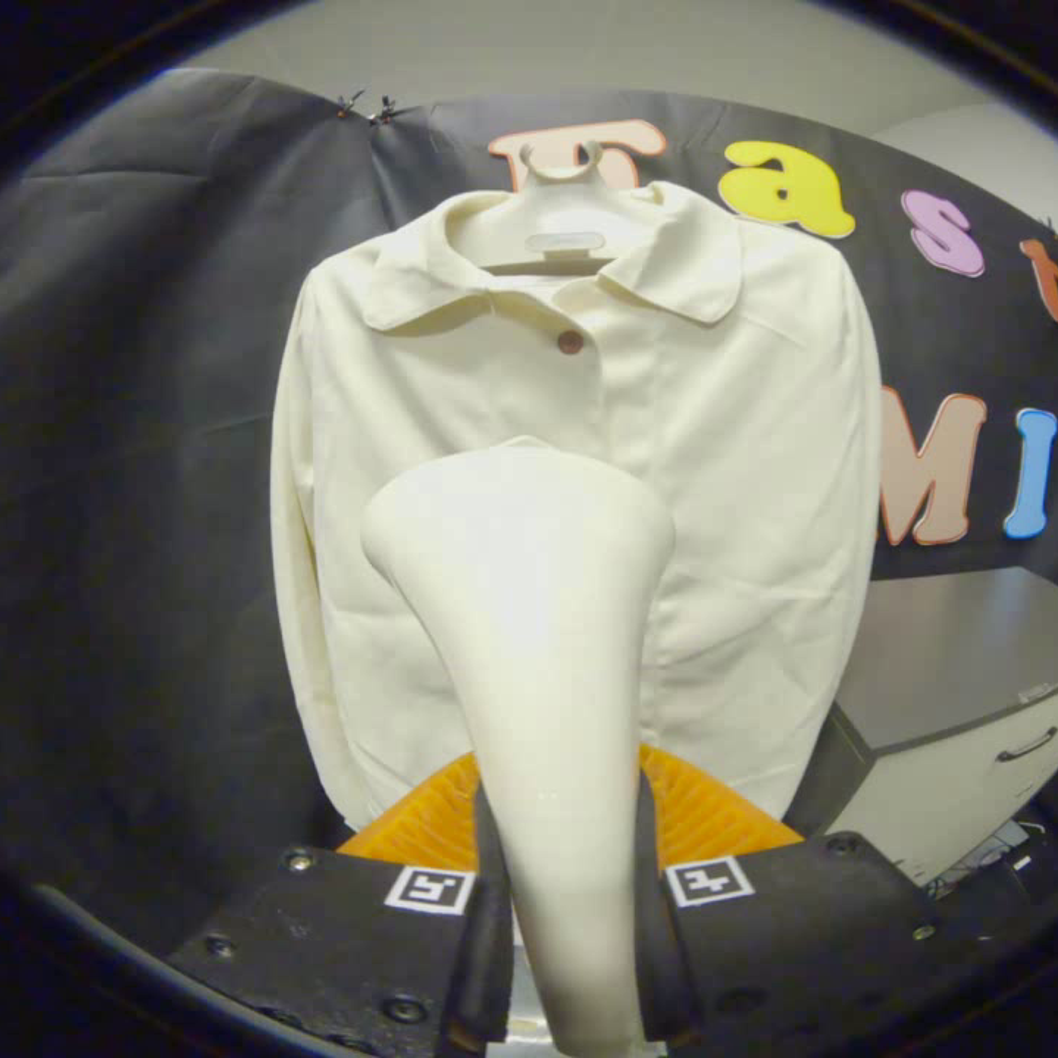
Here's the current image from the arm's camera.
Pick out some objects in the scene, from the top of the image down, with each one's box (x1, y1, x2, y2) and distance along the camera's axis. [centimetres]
white clothes hanger: [447, 141, 663, 275], 24.1 cm
cream button-up jacket: [270, 182, 882, 829], 24.4 cm

